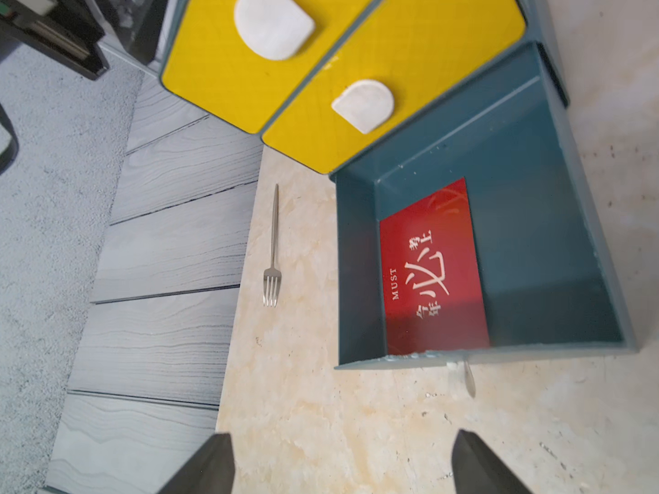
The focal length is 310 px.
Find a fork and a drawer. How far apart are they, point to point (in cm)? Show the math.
Fork: pixel (270, 276), depth: about 48.3 cm
Drawer: pixel (443, 24), depth: about 16.5 cm
Gap across the image: about 22.0 cm
Depth gap = 48.3 - 16.5 = 31.8 cm
Straight-line distance = sqrt(gap across the image^2 + depth gap^2) = sqrt(22.0^2 + 31.8^2) = 38.7 cm
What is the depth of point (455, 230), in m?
0.259
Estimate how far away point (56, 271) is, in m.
0.498
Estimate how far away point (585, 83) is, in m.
0.215
